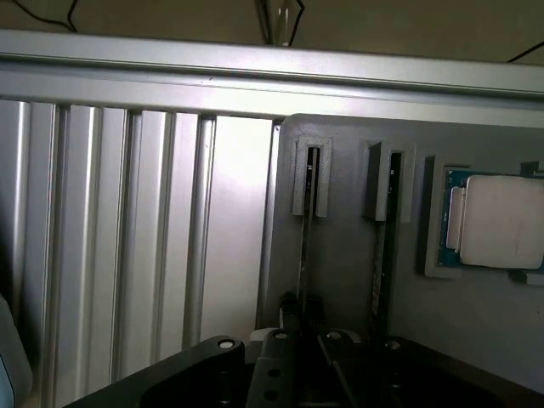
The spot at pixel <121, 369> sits 0.18 metres from the camera.
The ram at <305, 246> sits 0.16 metres from the camera.
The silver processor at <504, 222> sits 0.15 metres from the camera.
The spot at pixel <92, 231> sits 0.18 metres from the camera.
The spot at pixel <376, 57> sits 0.17 metres from the camera.
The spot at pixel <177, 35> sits 1.00 metres from the camera.
